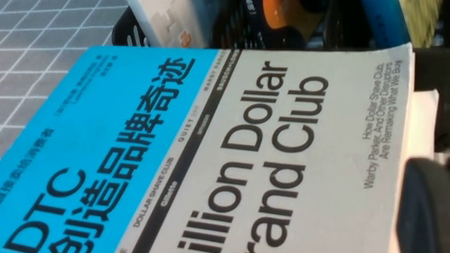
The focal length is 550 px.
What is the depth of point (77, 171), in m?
0.31
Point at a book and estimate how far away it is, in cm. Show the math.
Location: (160, 151)
Endpoints: (7, 151), (432, 149)
Span in the image = √((432 - 7)² + (151 - 149)²) = 425 px
Physical span ≈ 24.9 cm
Depth = focal length · physical span / span in the image = 550 · 24.9 / 425 = 32.2 cm
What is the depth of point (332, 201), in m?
0.26
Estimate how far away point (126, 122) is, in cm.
33.5
